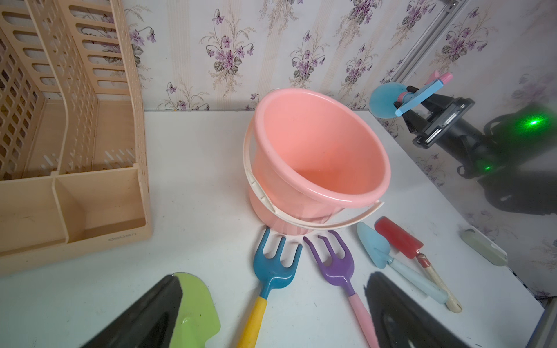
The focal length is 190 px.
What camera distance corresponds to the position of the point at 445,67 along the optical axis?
66.1 cm

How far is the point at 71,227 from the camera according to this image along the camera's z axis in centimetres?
24.3

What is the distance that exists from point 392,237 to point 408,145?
0.512 meters

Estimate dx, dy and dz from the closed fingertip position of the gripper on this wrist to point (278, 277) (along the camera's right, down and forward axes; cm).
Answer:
(0.5, 10.6, 21.3)

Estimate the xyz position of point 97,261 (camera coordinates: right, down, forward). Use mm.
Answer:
(-244, 115, 268)

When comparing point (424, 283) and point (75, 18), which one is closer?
point (75, 18)

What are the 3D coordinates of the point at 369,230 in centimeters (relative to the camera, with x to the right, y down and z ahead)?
(20.6, 11.9, 42.6)

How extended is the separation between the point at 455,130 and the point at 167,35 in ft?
1.884

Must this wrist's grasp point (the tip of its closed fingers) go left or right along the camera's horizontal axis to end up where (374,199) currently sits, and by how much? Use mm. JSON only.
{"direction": "right", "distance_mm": 124}

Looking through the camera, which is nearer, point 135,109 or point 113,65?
point 135,109

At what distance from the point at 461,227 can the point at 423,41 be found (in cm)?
58.3

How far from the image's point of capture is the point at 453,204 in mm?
687

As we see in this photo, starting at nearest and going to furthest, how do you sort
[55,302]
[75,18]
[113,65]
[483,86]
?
[55,302] < [75,18] < [113,65] < [483,86]

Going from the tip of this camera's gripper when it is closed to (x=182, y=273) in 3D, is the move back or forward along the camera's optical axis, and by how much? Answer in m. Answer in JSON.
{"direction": "forward", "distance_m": 0.194}

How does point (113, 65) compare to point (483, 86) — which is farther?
point (483, 86)

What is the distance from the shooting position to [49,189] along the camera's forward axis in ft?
0.753

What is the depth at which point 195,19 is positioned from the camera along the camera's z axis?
0.386 metres

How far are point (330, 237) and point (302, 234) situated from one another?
0.230 ft

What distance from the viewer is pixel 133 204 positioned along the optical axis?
0.315 meters

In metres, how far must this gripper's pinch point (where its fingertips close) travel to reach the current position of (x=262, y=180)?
0.199

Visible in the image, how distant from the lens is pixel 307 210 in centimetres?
27.6

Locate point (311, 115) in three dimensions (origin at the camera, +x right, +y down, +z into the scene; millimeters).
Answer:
(68, -99, 366)

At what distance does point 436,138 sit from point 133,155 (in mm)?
573

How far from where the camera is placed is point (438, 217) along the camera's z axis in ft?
1.817

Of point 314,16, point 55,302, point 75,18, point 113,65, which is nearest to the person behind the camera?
point 55,302

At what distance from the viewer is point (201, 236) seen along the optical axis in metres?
0.329

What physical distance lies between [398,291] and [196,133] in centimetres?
46.0
